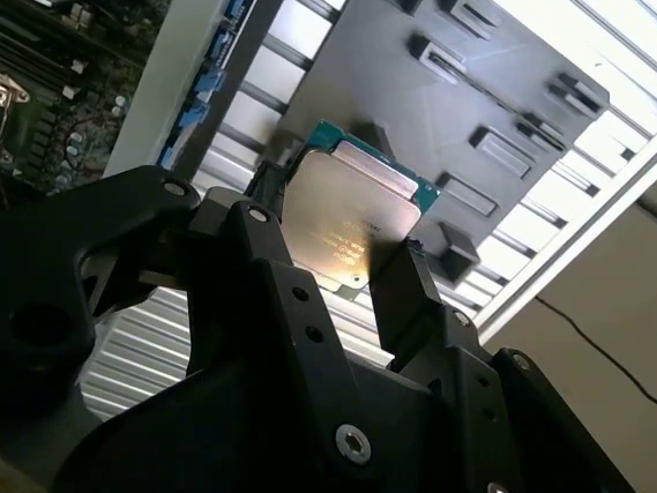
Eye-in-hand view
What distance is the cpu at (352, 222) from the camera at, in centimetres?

14.1 cm

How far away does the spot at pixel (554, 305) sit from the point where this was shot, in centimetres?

152.4 cm

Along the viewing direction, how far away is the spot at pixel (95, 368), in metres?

0.515 m

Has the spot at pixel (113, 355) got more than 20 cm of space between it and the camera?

Yes

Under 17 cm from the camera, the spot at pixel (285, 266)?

Yes

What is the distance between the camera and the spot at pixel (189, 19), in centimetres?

17.4 cm

